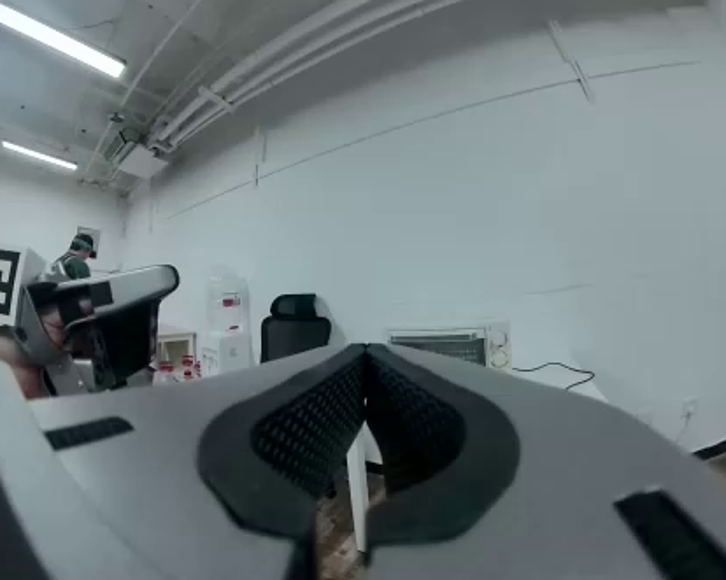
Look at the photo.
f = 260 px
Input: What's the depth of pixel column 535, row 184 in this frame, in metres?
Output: I'd estimate 1.115 m.
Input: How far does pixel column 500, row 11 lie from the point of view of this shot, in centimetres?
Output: Close to 102.5 cm.
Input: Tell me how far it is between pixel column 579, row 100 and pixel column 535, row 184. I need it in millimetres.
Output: About 579 mm, straight-line.
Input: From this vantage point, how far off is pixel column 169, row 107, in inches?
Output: Pixel column 169, row 107 sits about 83.5 in away.
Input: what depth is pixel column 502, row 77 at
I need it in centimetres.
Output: It's about 111.3 cm away.
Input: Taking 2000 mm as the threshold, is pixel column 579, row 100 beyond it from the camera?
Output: nope
